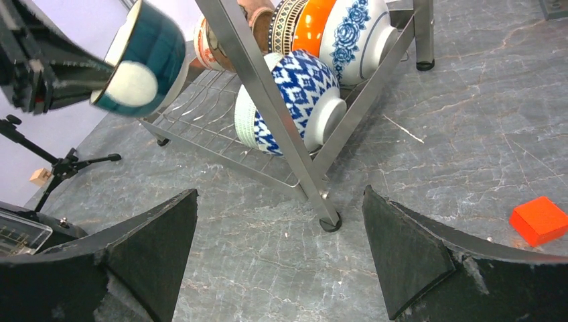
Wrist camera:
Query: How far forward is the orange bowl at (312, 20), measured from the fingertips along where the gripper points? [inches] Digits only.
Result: 9.4
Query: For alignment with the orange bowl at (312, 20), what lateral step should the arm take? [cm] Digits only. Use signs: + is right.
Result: 3.4
